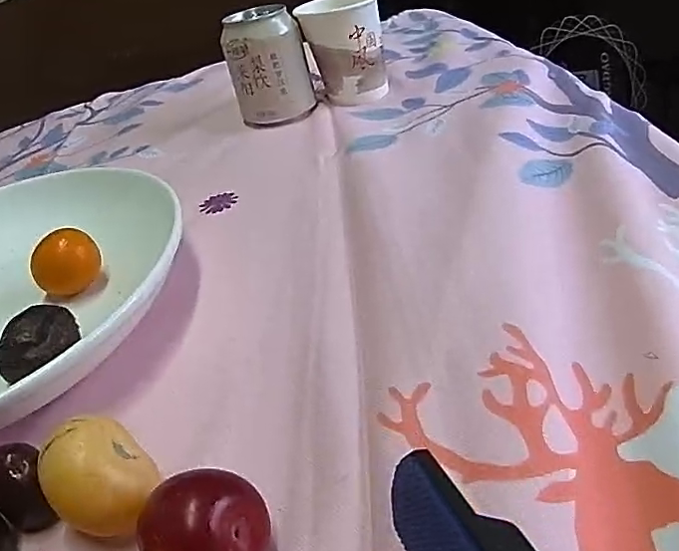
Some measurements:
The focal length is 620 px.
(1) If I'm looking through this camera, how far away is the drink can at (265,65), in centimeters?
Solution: Close to 46.0 centimeters.
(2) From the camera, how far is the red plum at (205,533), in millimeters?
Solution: The camera is 153 millimeters from the red plum at (205,533).
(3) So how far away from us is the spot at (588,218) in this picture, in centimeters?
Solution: Approximately 28.9 centimeters.
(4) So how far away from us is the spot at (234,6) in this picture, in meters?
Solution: Looks like 1.134 meters.
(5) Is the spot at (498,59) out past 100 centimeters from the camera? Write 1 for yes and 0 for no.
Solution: 0
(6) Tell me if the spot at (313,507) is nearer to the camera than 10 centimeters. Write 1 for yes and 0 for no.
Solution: 0
